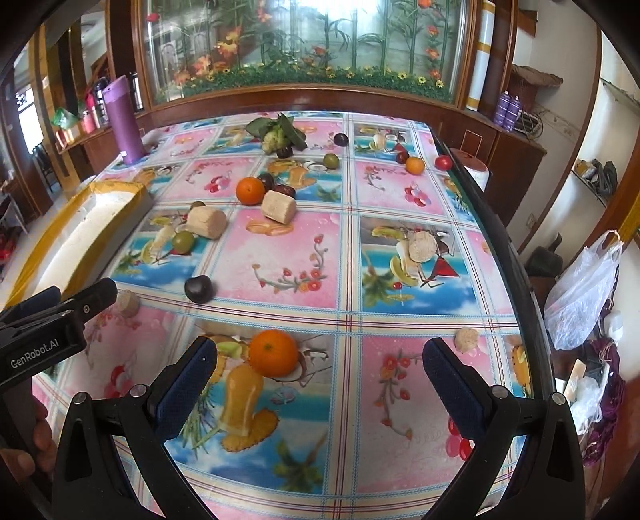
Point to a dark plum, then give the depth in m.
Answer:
(198, 288), 0.195 m

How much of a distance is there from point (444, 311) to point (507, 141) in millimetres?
1315

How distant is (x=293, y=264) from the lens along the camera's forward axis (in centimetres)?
23.8

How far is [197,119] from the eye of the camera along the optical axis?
1.100m

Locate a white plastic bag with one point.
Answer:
(579,288)

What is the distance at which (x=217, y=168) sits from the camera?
0.364m

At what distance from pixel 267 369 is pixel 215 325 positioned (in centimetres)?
6.9

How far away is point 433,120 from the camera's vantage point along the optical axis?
3.411 ft

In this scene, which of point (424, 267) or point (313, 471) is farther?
point (424, 267)

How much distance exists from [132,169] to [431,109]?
1.312 metres

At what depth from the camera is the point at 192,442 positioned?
0.419 feet

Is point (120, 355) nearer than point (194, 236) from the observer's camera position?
Yes

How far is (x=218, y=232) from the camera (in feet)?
0.832

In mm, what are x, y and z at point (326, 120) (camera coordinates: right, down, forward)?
(17, -312, 459)

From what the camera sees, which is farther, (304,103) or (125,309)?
(304,103)

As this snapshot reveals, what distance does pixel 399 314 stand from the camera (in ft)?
0.672

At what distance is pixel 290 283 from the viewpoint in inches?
8.79

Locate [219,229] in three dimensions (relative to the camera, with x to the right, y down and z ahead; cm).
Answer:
(-10.9, -4.1, 25.3)

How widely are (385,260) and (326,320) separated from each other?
3.59 inches
